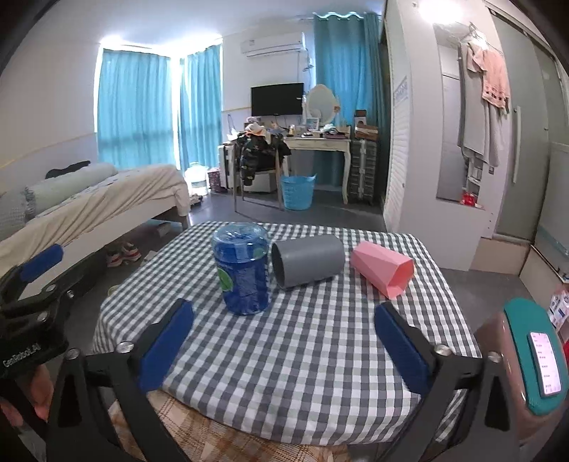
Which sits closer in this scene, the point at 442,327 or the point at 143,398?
the point at 143,398

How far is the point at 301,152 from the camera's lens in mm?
2634

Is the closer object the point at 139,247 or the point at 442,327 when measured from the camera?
the point at 442,327

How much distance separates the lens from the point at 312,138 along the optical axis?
86.63 inches

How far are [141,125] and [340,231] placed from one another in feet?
11.53

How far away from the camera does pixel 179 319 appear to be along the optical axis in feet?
0.30

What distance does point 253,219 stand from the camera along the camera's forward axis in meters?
2.01

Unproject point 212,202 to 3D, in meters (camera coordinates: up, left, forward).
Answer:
(0.451, 0.877, 2.565)

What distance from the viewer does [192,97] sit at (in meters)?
2.93

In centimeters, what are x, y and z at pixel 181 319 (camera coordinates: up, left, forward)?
(-4.0, 5.0, 9.4)

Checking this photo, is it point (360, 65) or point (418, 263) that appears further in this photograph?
point (360, 65)

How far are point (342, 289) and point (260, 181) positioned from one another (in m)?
2.55

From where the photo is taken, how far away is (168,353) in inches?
3.00

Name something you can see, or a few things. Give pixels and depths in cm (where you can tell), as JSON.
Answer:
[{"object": "blue transparent cup", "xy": [243, 268]}, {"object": "phone", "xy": [546, 362]}, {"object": "pink faceted cup", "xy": [382, 268], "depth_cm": 29.3}, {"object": "grey cup", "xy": [309, 259], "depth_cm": 31.1}, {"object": "checked tablecloth", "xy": [284, 355], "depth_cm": 22.3}]

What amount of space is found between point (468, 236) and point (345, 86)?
86.95 inches

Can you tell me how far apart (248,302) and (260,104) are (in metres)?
2.96

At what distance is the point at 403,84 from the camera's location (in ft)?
3.29

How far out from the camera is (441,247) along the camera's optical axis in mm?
1118
